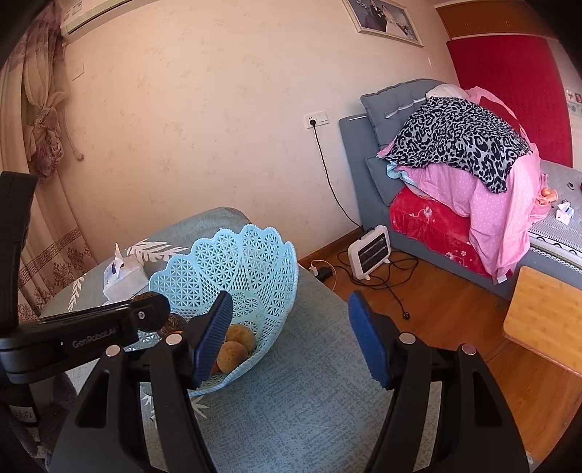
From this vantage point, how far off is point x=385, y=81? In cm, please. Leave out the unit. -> 137.1
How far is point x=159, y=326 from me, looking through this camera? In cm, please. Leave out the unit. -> 14.7
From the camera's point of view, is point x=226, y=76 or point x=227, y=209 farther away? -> point x=226, y=76
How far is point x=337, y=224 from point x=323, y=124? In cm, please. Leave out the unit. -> 69.2
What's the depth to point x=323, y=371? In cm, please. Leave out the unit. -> 14.7
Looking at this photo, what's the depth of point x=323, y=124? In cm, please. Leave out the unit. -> 128.9
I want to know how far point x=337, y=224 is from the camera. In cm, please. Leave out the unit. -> 155.2
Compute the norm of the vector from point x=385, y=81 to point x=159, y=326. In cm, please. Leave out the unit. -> 203.4
